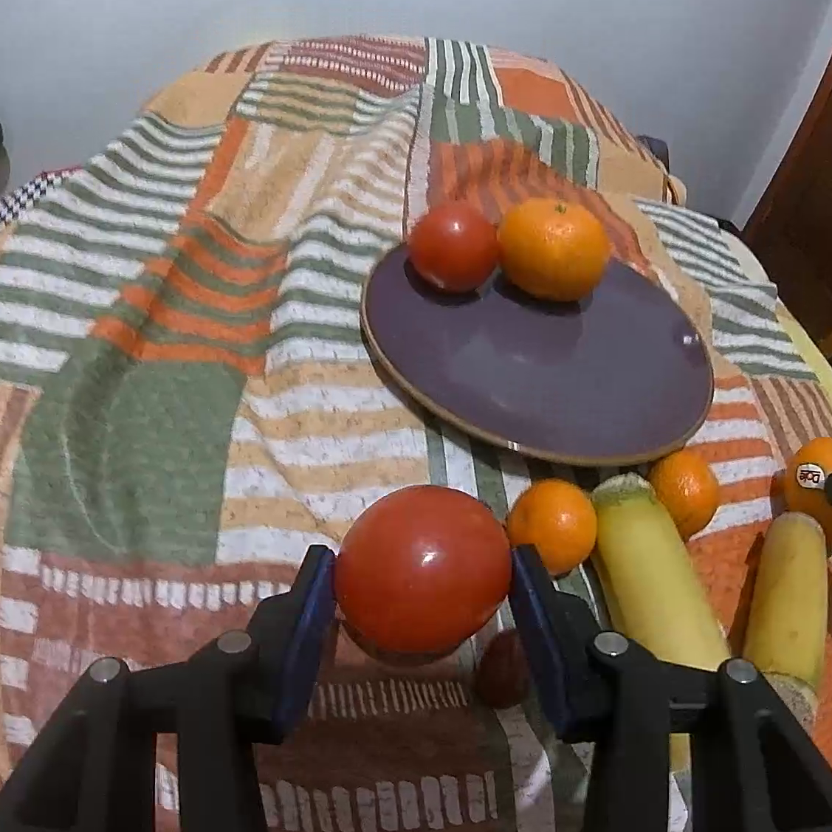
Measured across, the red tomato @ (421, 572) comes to 43 mm.
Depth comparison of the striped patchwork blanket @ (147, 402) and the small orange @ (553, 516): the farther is the striped patchwork blanket.
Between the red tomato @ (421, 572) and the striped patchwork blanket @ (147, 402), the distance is 147 mm.
